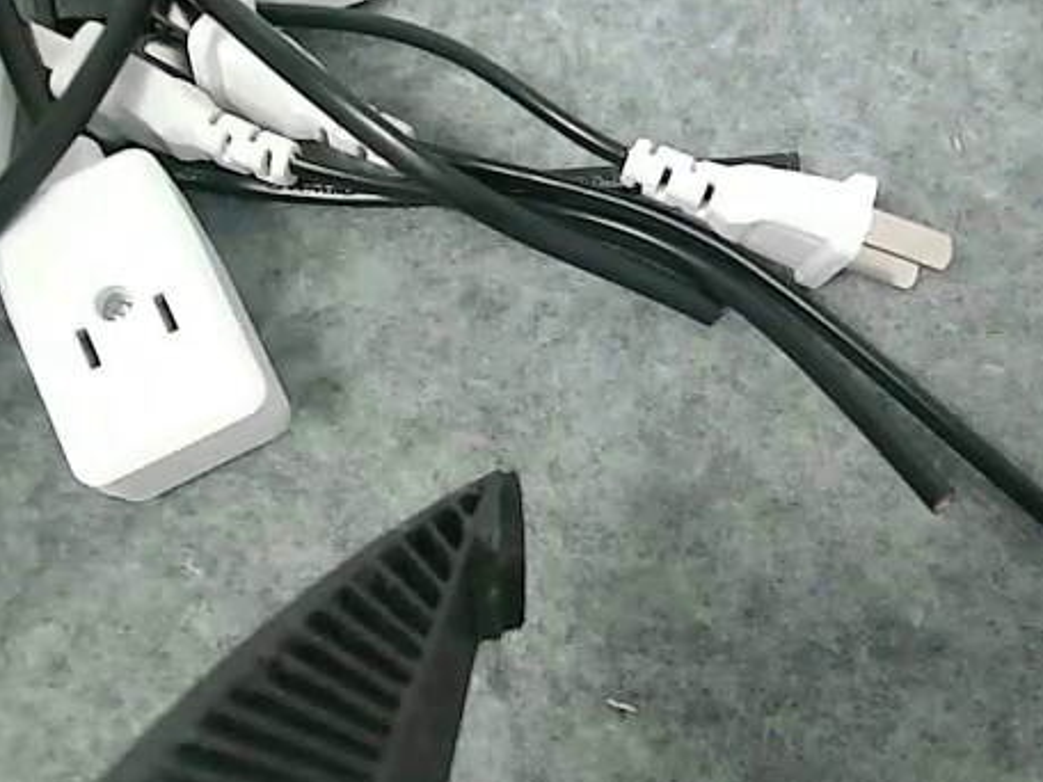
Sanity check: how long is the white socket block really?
Approximately 5.1 cm.
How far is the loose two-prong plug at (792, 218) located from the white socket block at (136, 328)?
Approximately 10.2 cm.
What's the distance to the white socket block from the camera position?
Approximately 15.3 cm.
